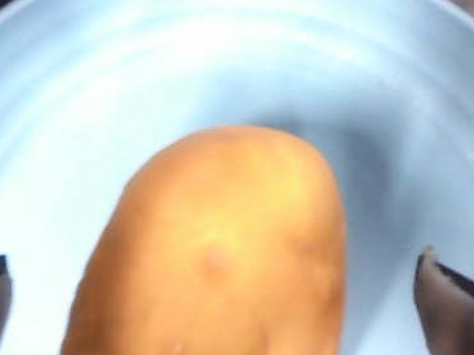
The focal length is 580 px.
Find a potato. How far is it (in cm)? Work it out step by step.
Pixel: (211, 291)
Edges: (75, 298), (344, 298)
Size in the image = 344 - 75 = 269 px
Physical size ≈ 5.5 cm
Distance = focal length · physical size / size in the image = 580 · 5.5 / 269 = 11.9 cm
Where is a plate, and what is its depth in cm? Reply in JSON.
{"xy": [180, 31], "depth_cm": 17.0}
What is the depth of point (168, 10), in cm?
16.8
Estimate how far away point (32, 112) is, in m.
0.175
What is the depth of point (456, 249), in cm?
15.7
